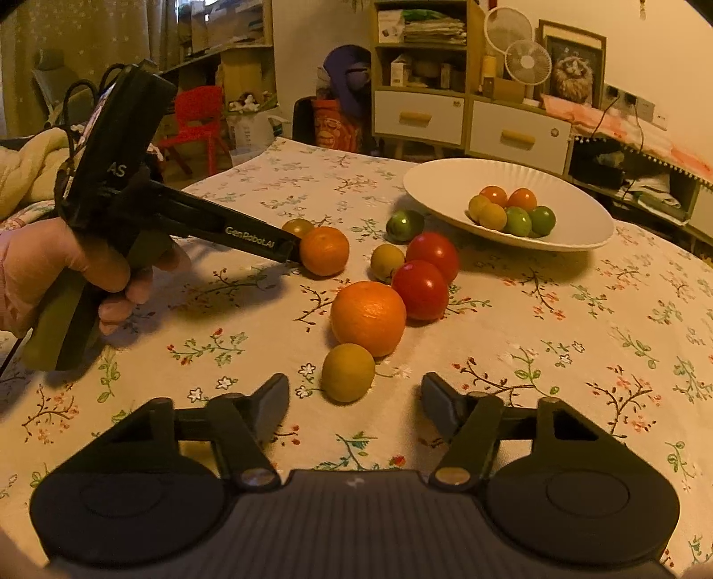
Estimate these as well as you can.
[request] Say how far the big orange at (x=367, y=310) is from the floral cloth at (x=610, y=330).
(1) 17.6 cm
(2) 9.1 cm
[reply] 1
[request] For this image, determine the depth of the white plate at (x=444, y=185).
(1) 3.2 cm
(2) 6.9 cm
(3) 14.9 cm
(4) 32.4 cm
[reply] 4
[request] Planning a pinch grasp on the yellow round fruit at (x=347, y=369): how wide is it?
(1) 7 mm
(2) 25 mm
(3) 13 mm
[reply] 2
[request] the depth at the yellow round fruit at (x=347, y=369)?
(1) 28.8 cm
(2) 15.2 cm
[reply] 2
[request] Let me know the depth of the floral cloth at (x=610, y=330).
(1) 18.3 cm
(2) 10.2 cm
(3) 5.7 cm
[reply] 1
